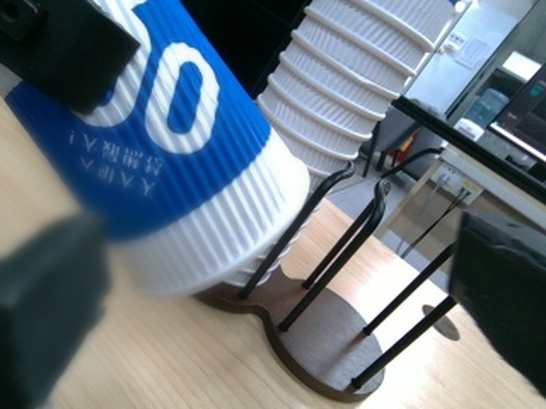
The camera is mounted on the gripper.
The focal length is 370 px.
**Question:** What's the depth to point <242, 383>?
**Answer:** Approximately 23.2 cm

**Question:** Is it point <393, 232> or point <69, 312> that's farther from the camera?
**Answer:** Point <393, 232>

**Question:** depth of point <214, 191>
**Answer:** Approximately 9.6 cm

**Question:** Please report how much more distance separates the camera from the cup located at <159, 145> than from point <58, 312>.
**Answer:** Approximately 2.0 cm

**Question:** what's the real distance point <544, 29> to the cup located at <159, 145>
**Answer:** Approximately 504.1 cm

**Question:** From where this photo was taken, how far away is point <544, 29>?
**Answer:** Approximately 391.9 cm

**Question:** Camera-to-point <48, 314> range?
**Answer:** Approximately 6.5 cm

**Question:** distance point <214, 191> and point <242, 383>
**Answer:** Approximately 17.9 cm

